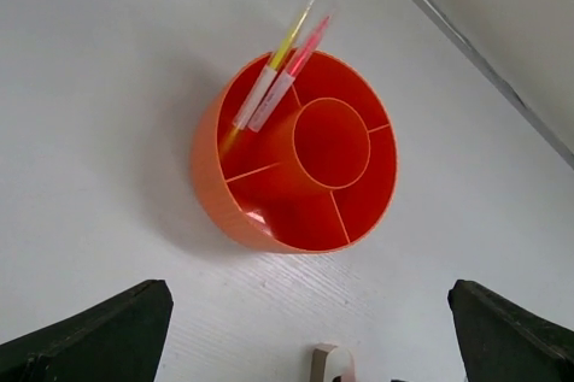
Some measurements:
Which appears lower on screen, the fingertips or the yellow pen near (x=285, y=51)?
the fingertips
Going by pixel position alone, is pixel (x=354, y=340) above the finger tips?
no
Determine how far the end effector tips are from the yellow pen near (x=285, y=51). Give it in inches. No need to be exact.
9 in
